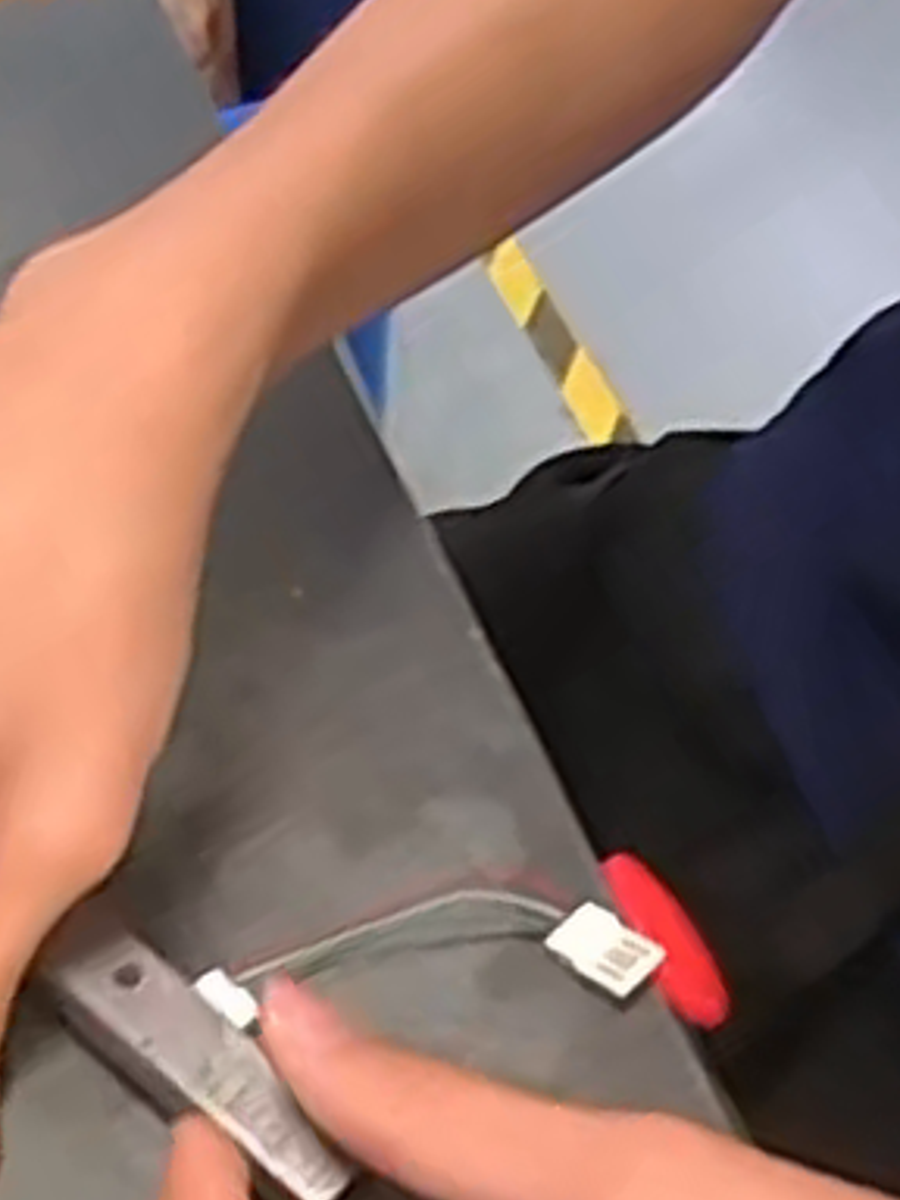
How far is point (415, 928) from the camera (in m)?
0.305
